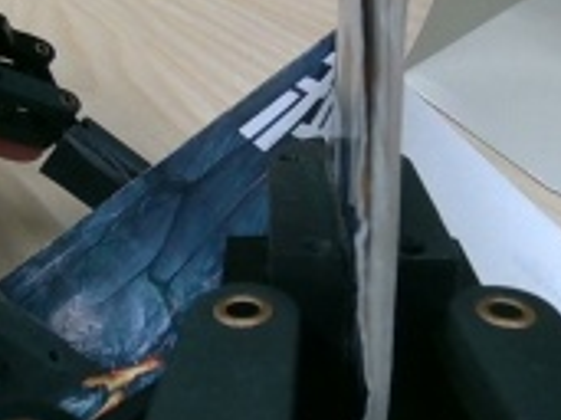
I'd like the distance from the camera to the white page at <542, 264>.
224 mm
How much distance separates the camera from pixel <506, 14>?
302 mm
From the camera's point of view, which is nearer: pixel <542, 270> or pixel <375, 378>?
pixel <375, 378>
